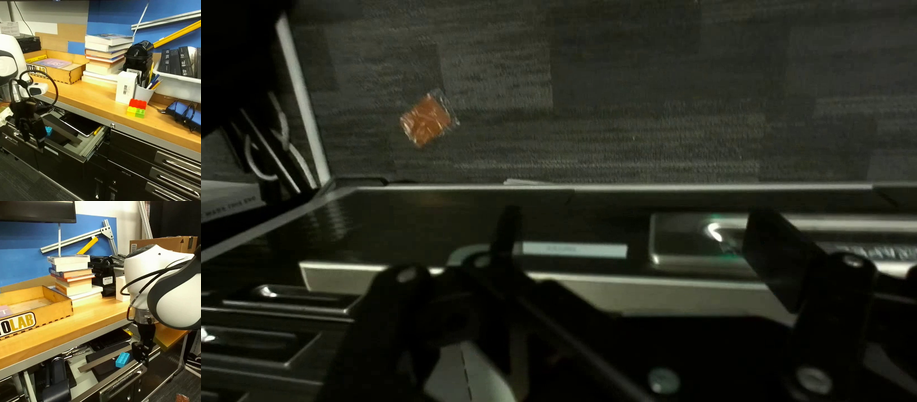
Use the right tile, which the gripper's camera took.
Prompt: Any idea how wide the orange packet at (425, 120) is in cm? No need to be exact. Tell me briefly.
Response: The real-world width of the orange packet at (425, 120) is close to 12 centimetres.

